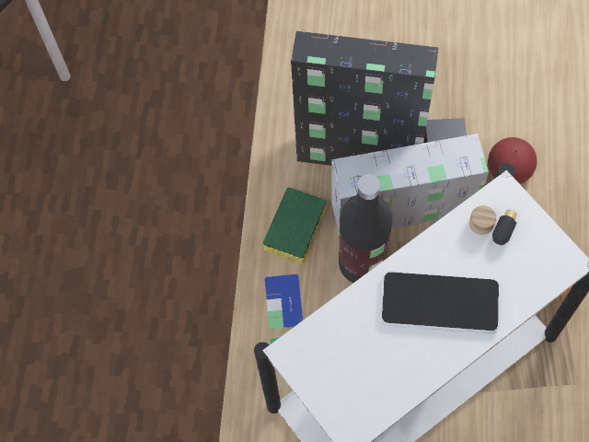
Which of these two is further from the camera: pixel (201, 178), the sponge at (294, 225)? pixel (201, 178)
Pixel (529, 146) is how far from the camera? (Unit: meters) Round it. 1.7
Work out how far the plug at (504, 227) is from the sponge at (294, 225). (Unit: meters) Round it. 0.4
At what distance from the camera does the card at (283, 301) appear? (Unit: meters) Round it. 1.7
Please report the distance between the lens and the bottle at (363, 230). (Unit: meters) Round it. 1.5
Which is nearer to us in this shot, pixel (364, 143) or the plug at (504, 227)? plug at (504, 227)
